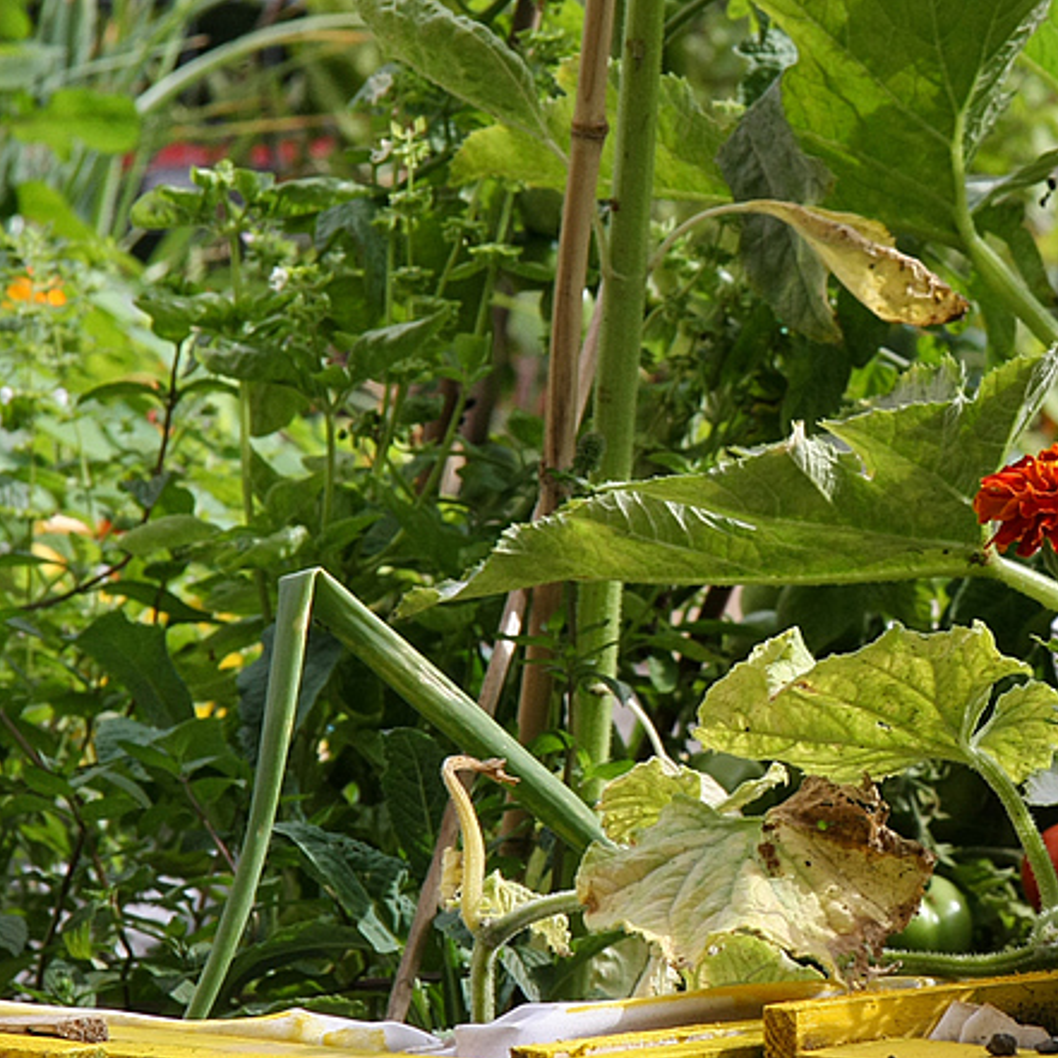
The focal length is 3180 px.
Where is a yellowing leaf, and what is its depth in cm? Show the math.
Location: (867, 262)
Opposite edges: (737, 202), (958, 317)
Size in the image = √((958 - 737)² + (317 - 202)²) = 249 px
Physical size ≈ 10.4 cm
Depth = focal length · physical size / size in the image = 3180 · 10.4 / 249 = 132.8 cm
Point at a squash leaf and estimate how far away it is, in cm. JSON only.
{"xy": [893, 56], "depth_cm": 145.7}
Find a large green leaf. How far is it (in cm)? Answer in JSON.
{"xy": [795, 502], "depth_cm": 123.4}
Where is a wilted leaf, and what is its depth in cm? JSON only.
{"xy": [888, 706], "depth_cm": 112.5}
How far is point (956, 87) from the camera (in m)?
1.473
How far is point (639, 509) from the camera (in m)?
1.239
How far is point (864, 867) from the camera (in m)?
1.117
